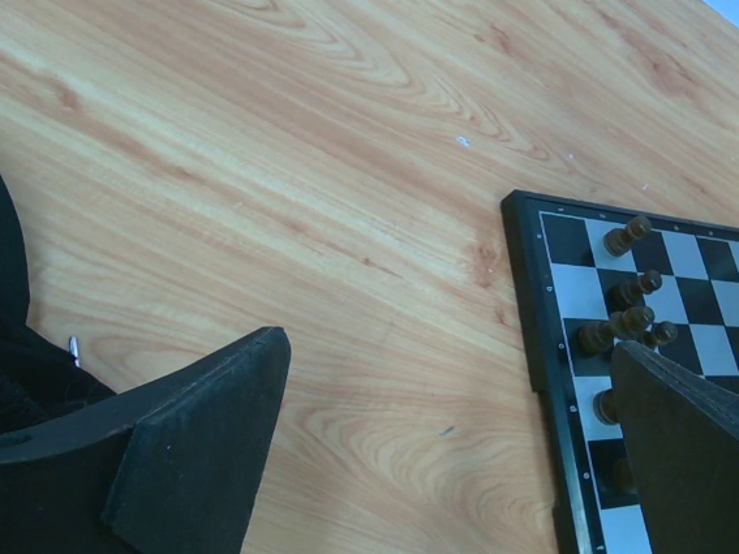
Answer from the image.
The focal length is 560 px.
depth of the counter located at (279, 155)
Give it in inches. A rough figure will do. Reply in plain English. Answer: The camera is 11 inches from the counter located at (279, 155).
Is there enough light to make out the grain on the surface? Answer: Yes
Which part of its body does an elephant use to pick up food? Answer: An elephant picks up food with its trunk.
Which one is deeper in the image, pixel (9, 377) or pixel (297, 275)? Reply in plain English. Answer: Farther: pixel (297, 275)
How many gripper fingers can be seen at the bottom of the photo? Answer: Two
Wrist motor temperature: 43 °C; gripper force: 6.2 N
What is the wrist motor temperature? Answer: 43 °C
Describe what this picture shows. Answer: A black and white checkered board with dark brown pieces on it rests on a light wood-grain surface, with dark gripper fingers in the foreground.
